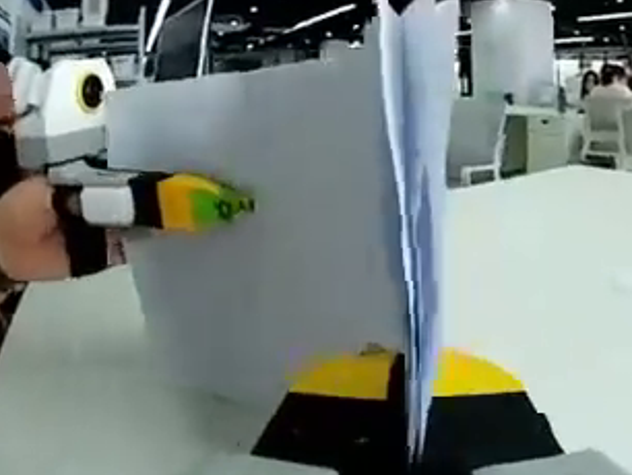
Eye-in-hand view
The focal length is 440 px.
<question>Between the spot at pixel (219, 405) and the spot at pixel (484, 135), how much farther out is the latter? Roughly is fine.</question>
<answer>79 inches</answer>
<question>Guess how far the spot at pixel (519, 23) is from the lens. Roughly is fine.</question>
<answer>210 inches</answer>
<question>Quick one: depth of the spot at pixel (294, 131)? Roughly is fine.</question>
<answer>9 inches</answer>
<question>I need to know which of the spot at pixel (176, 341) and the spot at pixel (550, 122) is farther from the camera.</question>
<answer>the spot at pixel (550, 122)</answer>
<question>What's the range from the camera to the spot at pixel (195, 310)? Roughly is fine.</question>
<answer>11 inches</answer>
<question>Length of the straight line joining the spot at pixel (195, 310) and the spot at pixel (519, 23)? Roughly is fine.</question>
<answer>263 inches</answer>
